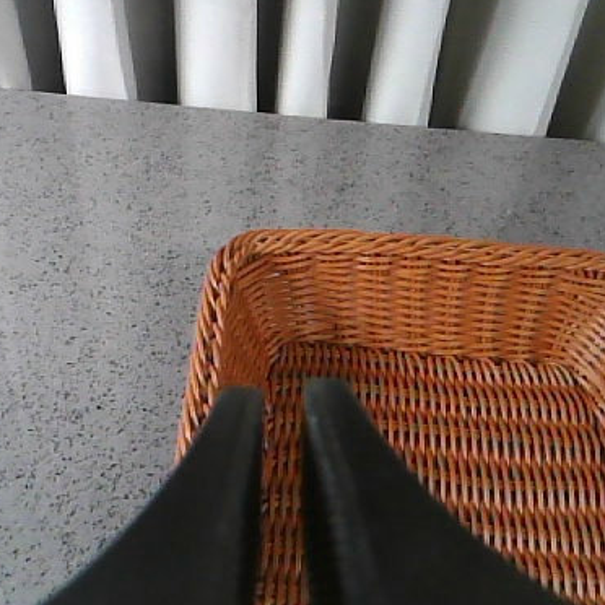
Q: Euclidean distance, fingertips → the brown wicker basket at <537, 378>? Reply in plain English.
A: 346mm in a straight line.
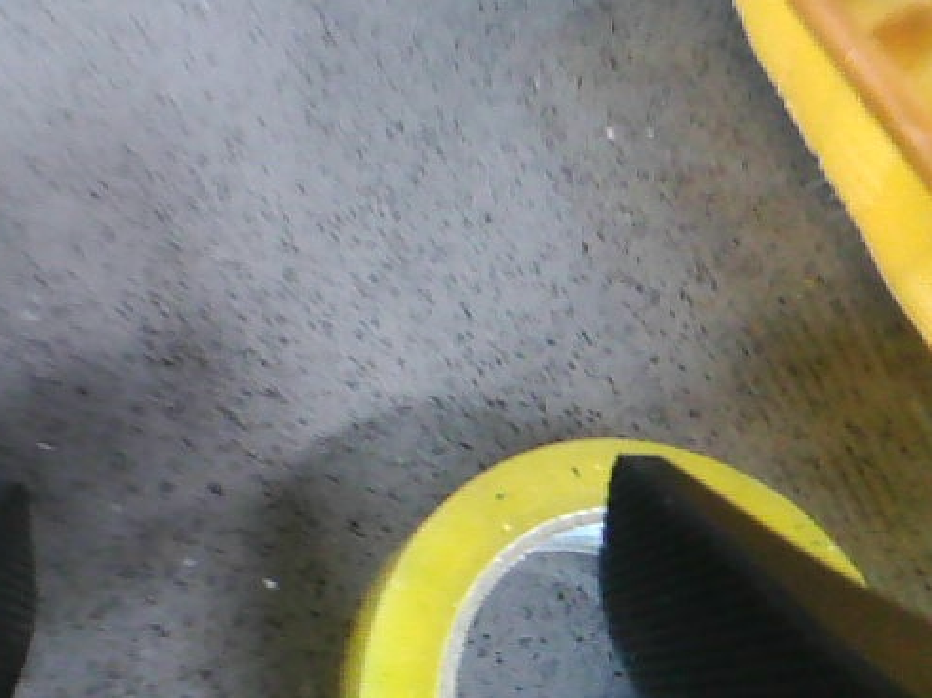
Q: Euclidean distance, fingertips → the tape at <537, 503>? Reply in plain English.
A: 85mm in a straight line.
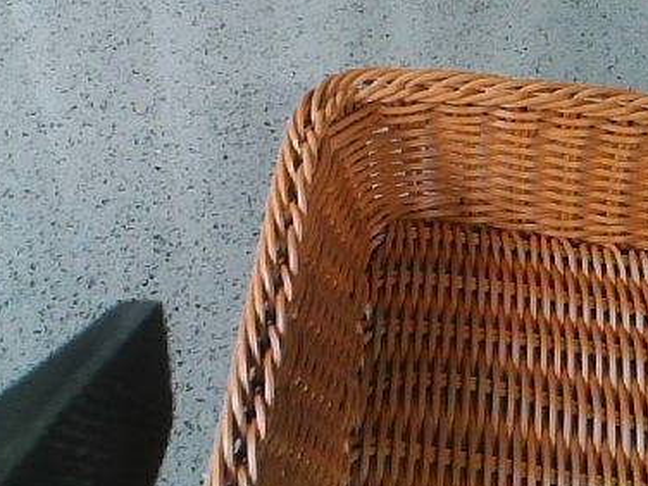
Q: Euclidean distance, fingertips → the brown wicker basket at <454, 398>? Reply in plain English.
A: 196mm in a straight line.
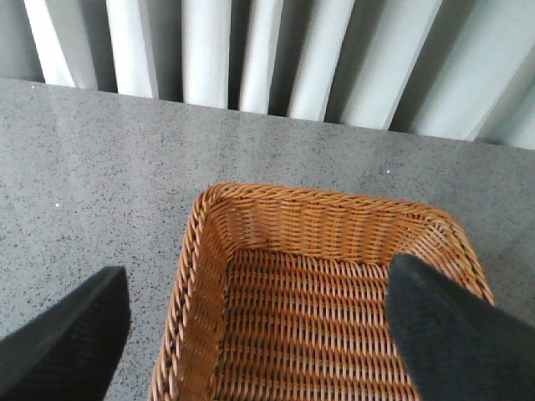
Q: Euclidean distance, fingertips → the brown wicker basket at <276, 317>? Reply in plain English.
A: 240mm in a straight line.
